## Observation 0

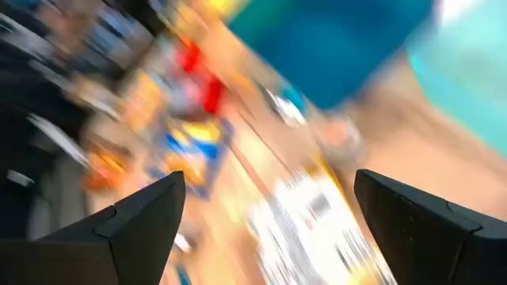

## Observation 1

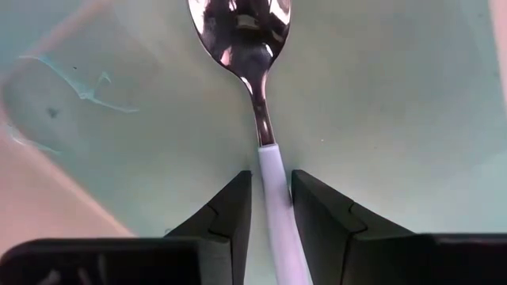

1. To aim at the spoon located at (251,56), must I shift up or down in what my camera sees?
up
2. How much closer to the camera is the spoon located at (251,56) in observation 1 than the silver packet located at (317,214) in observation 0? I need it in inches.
5.3
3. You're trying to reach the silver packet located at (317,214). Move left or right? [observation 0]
right
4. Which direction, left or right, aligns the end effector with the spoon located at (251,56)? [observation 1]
left
